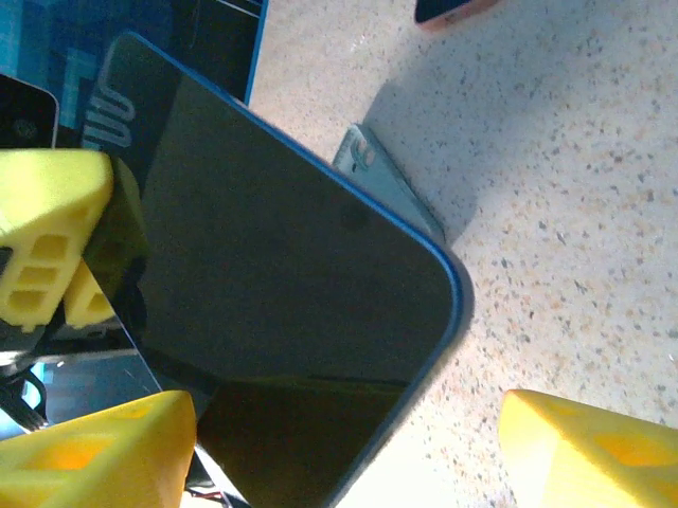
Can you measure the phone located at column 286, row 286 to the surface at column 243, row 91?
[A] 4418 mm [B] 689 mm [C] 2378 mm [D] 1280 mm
[B]
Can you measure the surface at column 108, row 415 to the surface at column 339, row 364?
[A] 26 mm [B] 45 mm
[B]
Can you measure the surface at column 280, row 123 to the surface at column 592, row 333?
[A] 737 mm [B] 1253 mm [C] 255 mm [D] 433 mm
[D]
